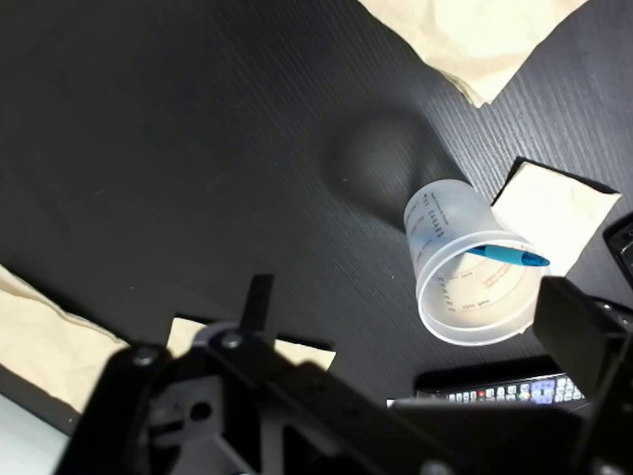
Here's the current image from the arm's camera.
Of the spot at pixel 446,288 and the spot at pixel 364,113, the spot at pixel 364,113 is lower.
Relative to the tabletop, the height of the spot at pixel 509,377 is 0.02 metres.
